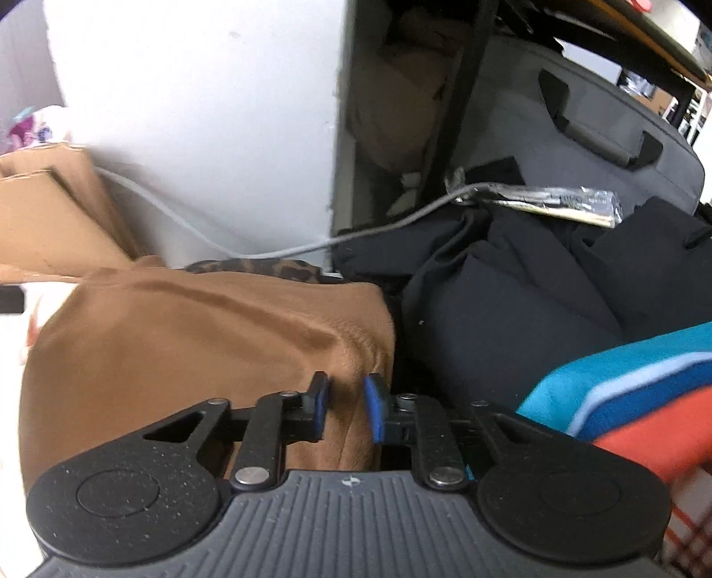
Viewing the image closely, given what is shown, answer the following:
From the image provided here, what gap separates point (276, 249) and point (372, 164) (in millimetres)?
266

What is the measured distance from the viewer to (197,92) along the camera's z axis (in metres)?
0.166

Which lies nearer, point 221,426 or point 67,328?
point 221,426

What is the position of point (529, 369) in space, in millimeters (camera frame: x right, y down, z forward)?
(101, 40, 164)

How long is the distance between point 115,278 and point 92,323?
0.042 metres

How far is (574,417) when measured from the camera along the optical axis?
3.30 inches

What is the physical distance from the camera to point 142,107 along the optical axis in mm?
168

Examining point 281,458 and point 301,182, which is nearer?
point 281,458

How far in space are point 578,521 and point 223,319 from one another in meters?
0.174

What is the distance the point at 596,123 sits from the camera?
0.791ft

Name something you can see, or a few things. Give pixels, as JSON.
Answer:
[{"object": "leopard-print cloth", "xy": [267, 269]}, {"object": "grey cable", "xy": [378, 230]}]

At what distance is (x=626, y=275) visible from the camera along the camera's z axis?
0.579 ft

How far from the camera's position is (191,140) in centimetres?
19.5

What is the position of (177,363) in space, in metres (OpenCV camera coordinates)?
(-0.088, 0.033, 0.150)

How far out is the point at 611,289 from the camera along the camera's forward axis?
0.600ft

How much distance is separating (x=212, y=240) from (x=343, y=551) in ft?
0.913

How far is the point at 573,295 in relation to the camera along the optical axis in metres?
0.192

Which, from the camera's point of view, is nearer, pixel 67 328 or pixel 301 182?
pixel 67 328
